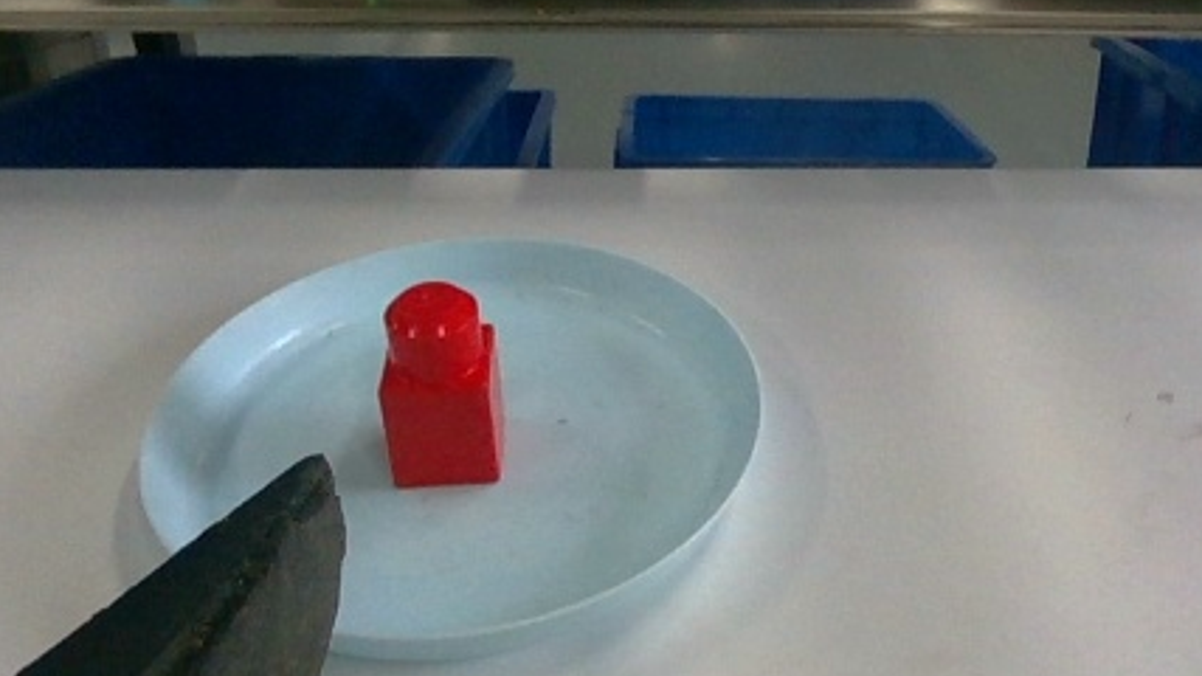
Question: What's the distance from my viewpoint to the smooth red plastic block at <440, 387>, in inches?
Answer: approx. 12.4 inches

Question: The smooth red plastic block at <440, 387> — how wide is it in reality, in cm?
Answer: approx. 3.3 centimeters

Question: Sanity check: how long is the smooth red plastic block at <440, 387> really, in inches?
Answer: approx. 2.4 inches

